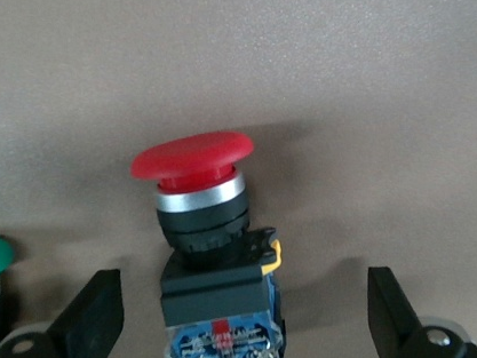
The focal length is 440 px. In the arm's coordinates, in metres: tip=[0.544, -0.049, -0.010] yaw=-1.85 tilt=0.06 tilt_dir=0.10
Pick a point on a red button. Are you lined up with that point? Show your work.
Red button: pixel (193, 164)
Spot straight below the gripper: (244, 278)
Offset right in the image: about -0.014 m
Offset up in the image: about 0.047 m
Image right, in the arm's axes = (cos(yaw), sin(yaw)) = (cos(-1.85), sin(-1.85)) = (-0.276, -0.961)
Image up, in the arm's axes = (-sin(yaw), cos(yaw)) = (0.961, -0.276)
Move = offset right * image right + offset up * image up = -0.014 * (-0.276, -0.961) + 0.047 * (0.961, -0.276) = (0.049, 0.000) m
Target = tip + move = (0.544, -0.049) + (0.049, 0.000) = (0.593, -0.049) m
Length of the move = sqrt(0.049^2 + 0.000^2) = 0.049 m
Lined up (within 0.02 m)? 0.049 >= 0.02, so no
